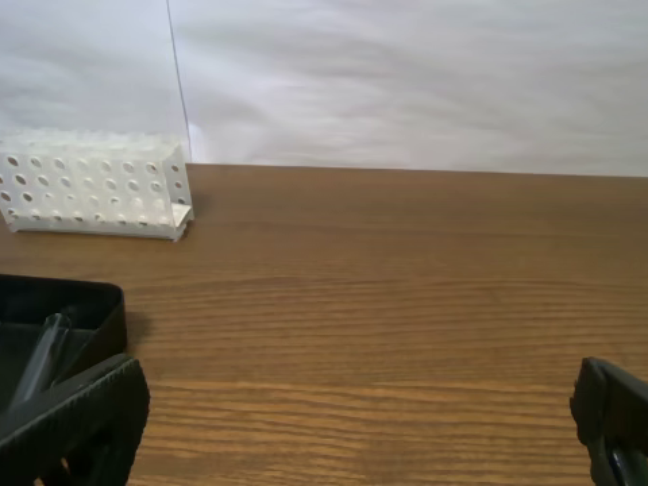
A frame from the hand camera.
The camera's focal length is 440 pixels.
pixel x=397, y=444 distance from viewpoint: 0.268 m
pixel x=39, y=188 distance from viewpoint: 0.461 m
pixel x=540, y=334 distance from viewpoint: 0.349 m
